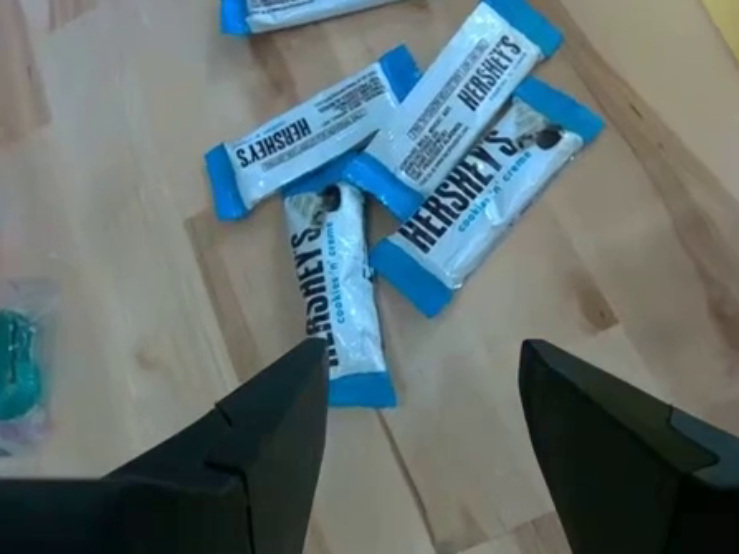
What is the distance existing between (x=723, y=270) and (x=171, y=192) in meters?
0.21

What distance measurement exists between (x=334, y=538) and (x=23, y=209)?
0.20 meters

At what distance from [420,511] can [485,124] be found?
0.14m

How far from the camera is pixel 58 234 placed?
23.6 cm

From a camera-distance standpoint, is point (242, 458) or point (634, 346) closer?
point (242, 458)

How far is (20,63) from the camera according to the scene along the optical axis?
266 millimetres

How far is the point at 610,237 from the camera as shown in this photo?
0.594 ft

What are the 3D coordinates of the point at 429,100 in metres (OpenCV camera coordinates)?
(0.022, -0.064, 0.193)

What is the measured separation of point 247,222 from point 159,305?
0.157 feet

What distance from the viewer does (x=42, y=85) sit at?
25.9 cm

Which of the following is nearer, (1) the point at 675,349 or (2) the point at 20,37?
(1) the point at 675,349

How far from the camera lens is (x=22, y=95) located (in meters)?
0.26

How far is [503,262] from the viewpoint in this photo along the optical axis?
0.19 metres

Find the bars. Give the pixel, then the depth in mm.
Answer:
(390,133), 194 mm

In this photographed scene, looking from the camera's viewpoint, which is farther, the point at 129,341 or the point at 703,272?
the point at 129,341

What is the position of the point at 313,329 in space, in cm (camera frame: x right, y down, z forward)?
(-1.9, 1.8, 18.5)

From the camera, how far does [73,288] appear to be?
0.749 feet

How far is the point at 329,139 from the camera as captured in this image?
0.667 ft
